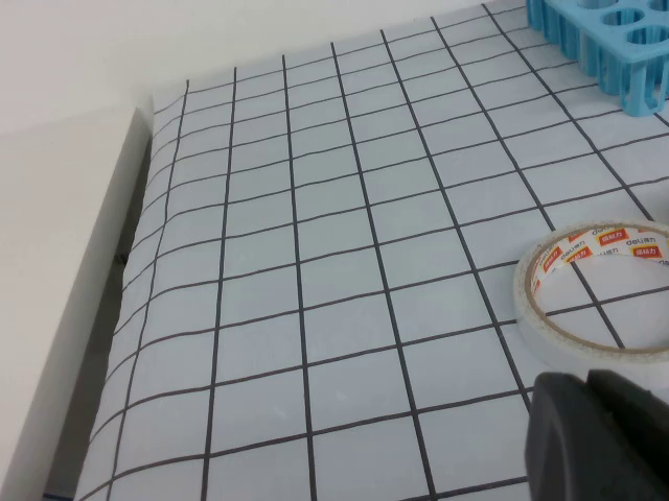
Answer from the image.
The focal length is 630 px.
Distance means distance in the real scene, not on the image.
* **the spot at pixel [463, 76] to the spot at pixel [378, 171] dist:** 136mm
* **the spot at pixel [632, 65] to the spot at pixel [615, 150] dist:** 52mm
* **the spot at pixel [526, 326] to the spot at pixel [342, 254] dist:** 126mm
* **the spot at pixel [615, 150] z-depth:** 394mm
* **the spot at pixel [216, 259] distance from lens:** 403mm
